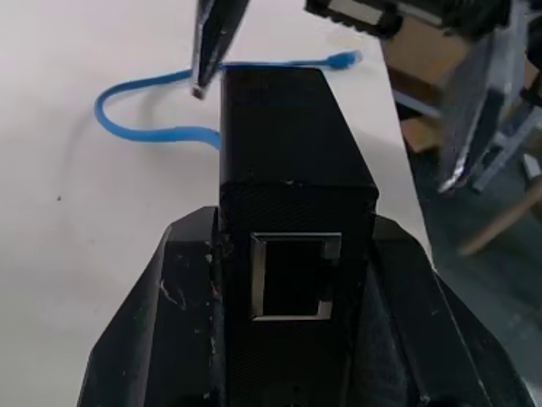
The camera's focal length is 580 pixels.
Input: Who's farther from the camera here, the small black box at (x=286, y=250) or the spot at (x=42, y=172)? Answer in a sentence.
Output: The spot at (x=42, y=172) is the more distant one.
Input: Next: depth of the spot at (x=74, y=298) minus depth of the spot at (x=352, y=343). Tell me briefly.
Output: Something like 14.2 centimeters.
Input: So which is further, the spot at (x=516, y=48) or the spot at (x=255, y=387)? Tell me briefly.
Output: Farther: the spot at (x=516, y=48)
